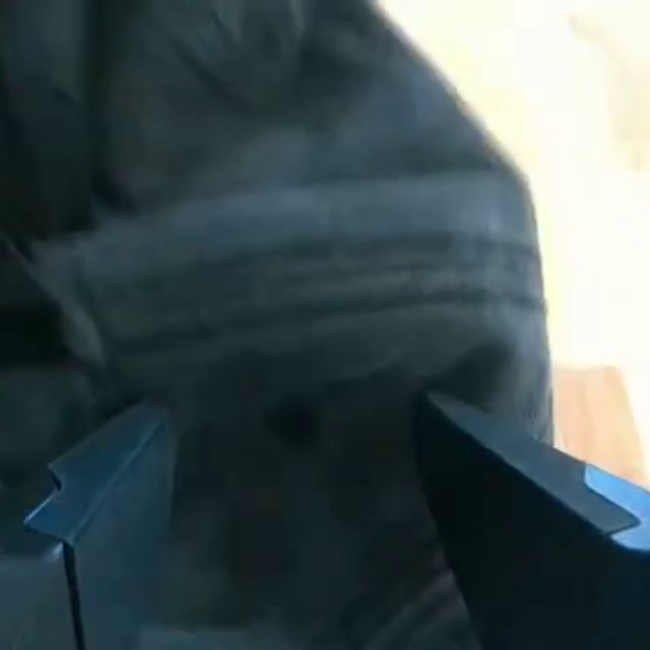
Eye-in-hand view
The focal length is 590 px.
Robot, is the hat near x=291, y=307 under 10 millimetres from your finger tips? Return JSON.
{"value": false}

